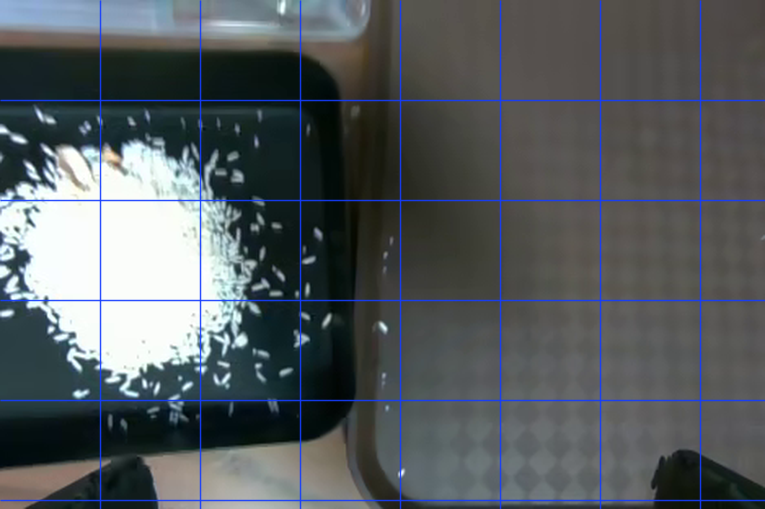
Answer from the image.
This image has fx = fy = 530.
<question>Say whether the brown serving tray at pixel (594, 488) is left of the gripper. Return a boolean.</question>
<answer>false</answer>
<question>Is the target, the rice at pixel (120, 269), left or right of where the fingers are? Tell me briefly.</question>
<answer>The rice at pixel (120, 269)? left.</answer>
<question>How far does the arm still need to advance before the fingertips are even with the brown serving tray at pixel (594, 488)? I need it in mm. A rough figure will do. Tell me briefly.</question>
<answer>Around 140 mm forward.</answer>
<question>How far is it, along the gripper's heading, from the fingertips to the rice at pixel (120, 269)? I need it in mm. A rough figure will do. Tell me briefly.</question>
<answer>About 172 mm along the axis.</answer>
